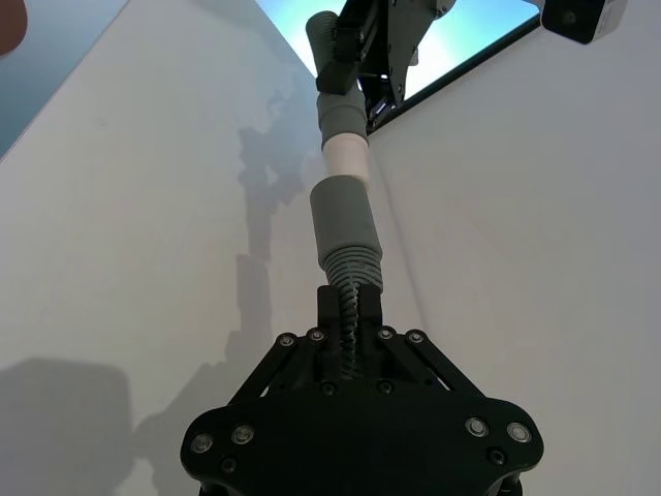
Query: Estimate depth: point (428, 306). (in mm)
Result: 753 millimetres
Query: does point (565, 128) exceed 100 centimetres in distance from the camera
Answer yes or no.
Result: no
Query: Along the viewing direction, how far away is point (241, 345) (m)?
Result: 0.283 metres
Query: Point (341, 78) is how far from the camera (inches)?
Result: 8.7 inches
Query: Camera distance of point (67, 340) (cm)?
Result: 20.0 centimetres
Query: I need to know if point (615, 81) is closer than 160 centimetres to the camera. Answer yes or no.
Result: yes
